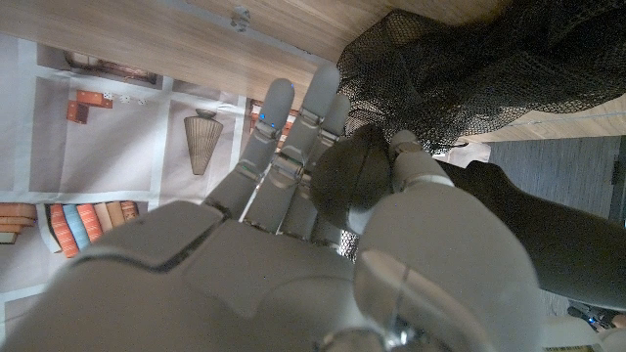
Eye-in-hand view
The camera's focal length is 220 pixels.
> Where along the depth axis is the point at (172, 14), counting from the camera?
Estimated at 24.1 cm.
> So which is further, the point at (458, 160) or the point at (201, 140)?
That's the point at (458, 160).
> which is nearer, the point at (204, 89) or the point at (383, 22)
That would be the point at (383, 22).
> Estimate depth: the point at (329, 70).
11.9 cm from the camera.
> Checking: how far is the point at (73, 71) from my camera right now?
38.8 cm from the camera.
> Using depth, how far is the point at (329, 70) from the point at (172, 14)?
Around 23.7 cm, point to point.
> What's the length of the vector from the point at (204, 89) to the point at (458, 160)?
94.3 cm or so.
